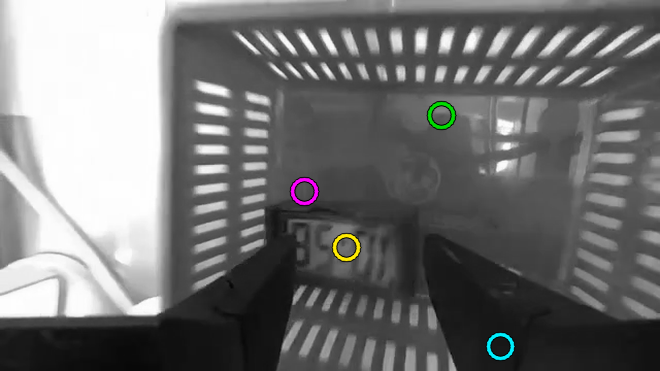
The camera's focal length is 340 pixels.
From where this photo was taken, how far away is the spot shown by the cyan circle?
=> 6.7 centimeters.
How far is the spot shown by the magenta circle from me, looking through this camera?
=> 15.3 centimeters.
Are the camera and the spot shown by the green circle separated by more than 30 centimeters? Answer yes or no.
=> No.
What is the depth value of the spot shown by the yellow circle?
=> 13.7 centimeters.
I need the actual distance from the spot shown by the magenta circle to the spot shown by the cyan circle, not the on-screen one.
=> 10.2 centimeters.
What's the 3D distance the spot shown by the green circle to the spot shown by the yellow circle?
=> 6.6 centimeters.
